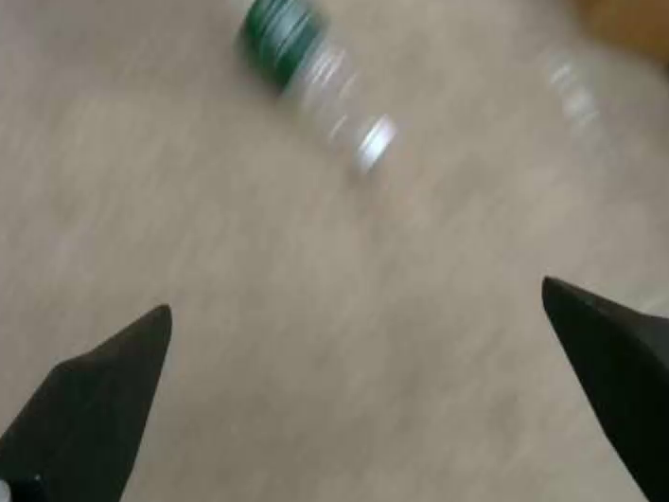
The bottle at x=302, y=77 is how far from the camera, in cm? 40.6 centimeters
In this picture, how far from the camera is point x=437, y=191, in cm? 43.3 centimeters
How far is it from the bottle at x=302, y=77 over to point x=112, y=130, in cm? 16.6 centimeters
Distance from point x=130, y=86 to point x=437, y=191, in cm? 26.7 centimeters
How much distance separates the camera from point x=112, y=130, in cm? 30.4 centimeters
How far is point x=577, y=309 from me, looking through this camera, in cm? 11.4 centimeters
Assess if point x=409, y=180 is at a larger distance from the camera than point x=177, y=396. Answer yes or no. Yes
what is distance of point x=130, y=86 to the camera
Measure in cm. 32.3 centimeters
